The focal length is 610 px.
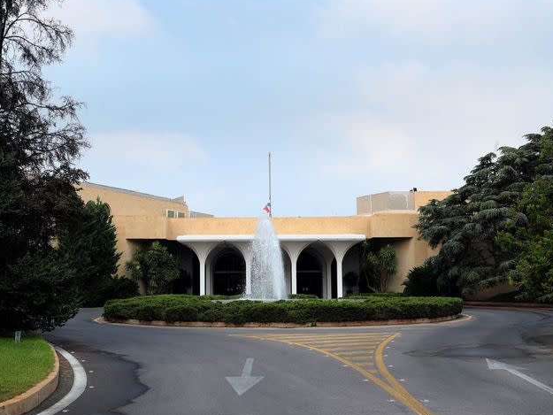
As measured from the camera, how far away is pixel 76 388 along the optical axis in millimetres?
10214

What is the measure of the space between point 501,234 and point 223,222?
30.0 meters

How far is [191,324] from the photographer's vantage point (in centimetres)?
2383

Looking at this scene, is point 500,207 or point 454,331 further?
point 500,207

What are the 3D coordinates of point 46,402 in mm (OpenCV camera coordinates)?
(-3425, 2899, 8973)

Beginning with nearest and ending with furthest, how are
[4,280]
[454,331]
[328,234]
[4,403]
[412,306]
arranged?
[4,403]
[4,280]
[454,331]
[412,306]
[328,234]

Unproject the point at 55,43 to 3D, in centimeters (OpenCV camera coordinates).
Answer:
(-639, -473, 1759)

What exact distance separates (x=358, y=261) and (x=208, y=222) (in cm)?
1308

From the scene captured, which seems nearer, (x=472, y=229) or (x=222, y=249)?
(x=472, y=229)

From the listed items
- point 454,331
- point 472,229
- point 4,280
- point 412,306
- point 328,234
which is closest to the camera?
point 4,280

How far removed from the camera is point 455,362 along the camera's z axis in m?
13.0

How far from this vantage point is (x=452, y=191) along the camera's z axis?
42999 mm

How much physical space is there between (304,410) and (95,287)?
34.8m

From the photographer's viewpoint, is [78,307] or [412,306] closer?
[78,307]

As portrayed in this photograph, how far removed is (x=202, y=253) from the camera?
1719 inches

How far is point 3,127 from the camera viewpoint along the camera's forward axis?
17.0 meters

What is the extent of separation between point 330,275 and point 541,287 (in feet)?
109

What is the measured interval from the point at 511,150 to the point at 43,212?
31.9 m

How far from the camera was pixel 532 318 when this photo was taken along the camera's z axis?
27.4m

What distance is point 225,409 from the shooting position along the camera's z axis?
831cm

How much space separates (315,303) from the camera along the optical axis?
77.9 feet

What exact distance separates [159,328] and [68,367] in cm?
1027

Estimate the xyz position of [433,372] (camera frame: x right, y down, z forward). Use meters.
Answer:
(2.95, 3.12, 11.47)
